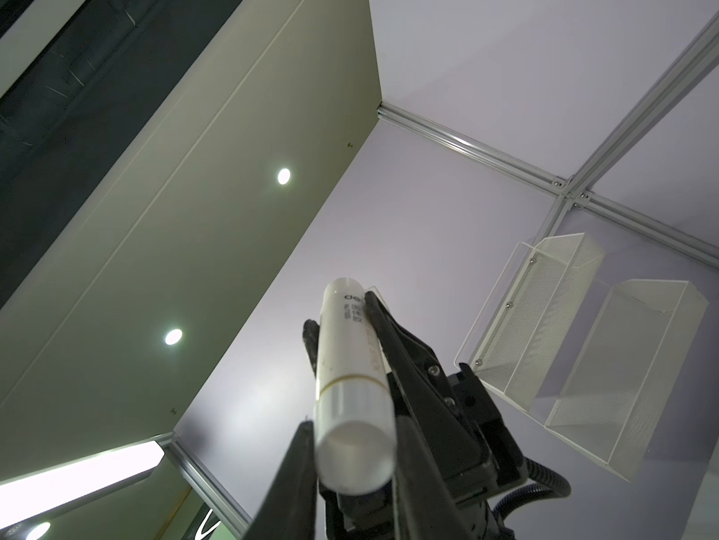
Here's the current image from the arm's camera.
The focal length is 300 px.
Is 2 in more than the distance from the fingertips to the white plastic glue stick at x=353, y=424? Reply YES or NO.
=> YES
